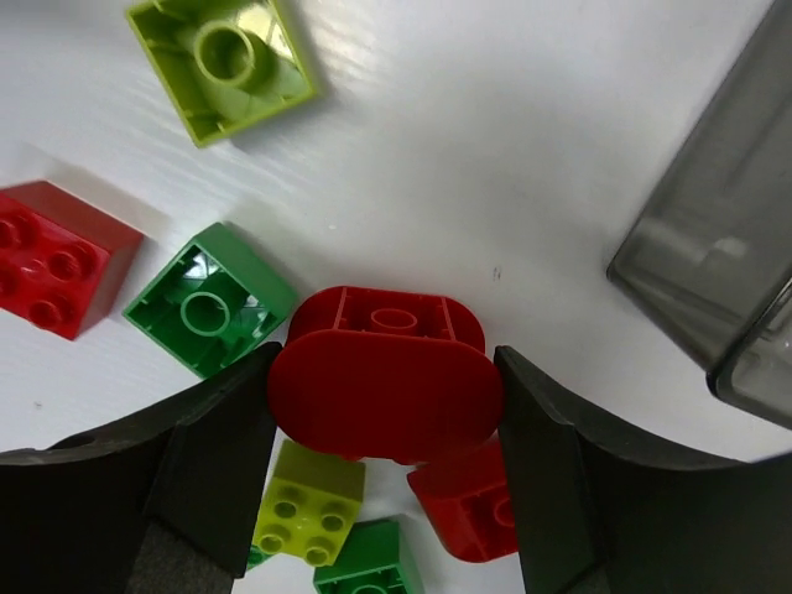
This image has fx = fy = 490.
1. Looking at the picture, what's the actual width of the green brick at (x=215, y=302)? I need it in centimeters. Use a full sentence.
In reality, the green brick at (x=215, y=302) is 3.6 cm wide.
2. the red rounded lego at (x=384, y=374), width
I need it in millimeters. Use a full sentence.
The physical width of the red rounded lego at (x=384, y=374) comes out to 58 mm.
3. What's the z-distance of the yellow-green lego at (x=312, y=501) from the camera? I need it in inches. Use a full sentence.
The yellow-green lego at (x=312, y=501) has a depth from the camera of 6.3 in.
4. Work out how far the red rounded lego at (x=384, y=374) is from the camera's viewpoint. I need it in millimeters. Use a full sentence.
The z-distance from the camera to the red rounded lego at (x=384, y=374) is 122 mm.
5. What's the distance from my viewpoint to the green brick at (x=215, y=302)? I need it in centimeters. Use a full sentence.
In this image, the depth of the green brick at (x=215, y=302) is roughly 13.6 cm.
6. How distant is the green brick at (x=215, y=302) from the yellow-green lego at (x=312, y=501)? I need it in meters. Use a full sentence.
As the crow flies, the yellow-green lego at (x=312, y=501) to the green brick at (x=215, y=302) is 0.073 m.
